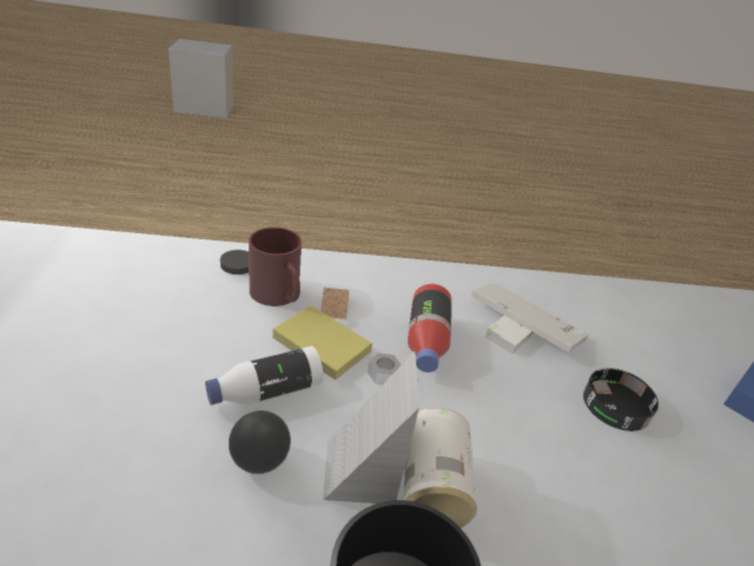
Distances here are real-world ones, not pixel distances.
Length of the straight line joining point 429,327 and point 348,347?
11 centimetres
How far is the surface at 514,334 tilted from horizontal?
0°
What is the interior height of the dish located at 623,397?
2 centimetres
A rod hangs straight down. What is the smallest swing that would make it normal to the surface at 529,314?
14°
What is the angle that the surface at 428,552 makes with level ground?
88°
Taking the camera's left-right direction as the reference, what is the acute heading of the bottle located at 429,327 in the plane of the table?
83°
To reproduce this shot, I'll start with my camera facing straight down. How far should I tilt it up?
54°
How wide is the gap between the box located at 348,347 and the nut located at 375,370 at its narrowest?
2 centimetres
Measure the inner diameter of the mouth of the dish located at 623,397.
9 centimetres
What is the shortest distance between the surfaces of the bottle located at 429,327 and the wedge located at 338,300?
10 centimetres
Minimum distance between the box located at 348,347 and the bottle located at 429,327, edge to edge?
5 centimetres
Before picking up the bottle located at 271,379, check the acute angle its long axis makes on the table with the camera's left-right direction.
27°
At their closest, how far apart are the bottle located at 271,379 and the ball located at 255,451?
4 centimetres
